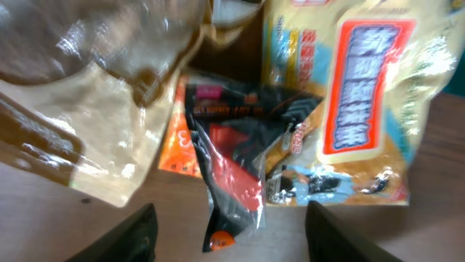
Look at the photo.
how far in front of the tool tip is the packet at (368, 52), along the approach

approx. 2.9 in

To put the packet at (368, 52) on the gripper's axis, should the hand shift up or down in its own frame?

up

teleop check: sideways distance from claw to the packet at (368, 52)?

right: 3.2 in

